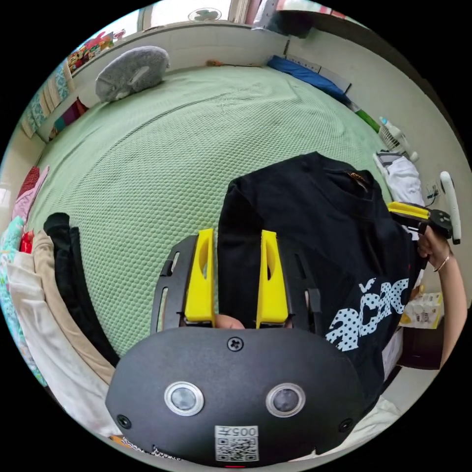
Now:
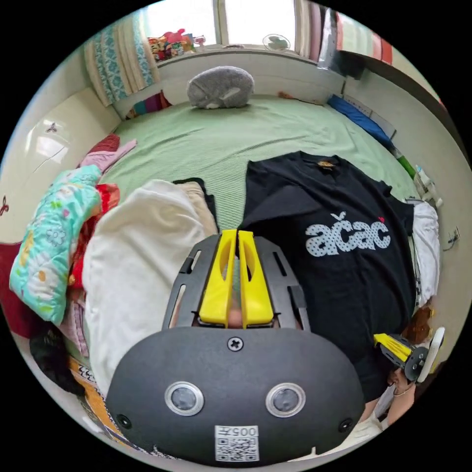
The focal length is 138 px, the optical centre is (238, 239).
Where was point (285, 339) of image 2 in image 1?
on the gripper
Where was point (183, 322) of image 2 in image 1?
on the gripper
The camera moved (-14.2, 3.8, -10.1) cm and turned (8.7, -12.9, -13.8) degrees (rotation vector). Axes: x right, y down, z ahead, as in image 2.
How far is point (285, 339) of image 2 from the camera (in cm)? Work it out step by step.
In image 1: it moves with the camera, so can't triangulate
Depth ~ 4.8 cm
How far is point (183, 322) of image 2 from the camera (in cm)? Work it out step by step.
In image 1: it moves with the camera, so can't triangulate
Depth ~ 5.8 cm
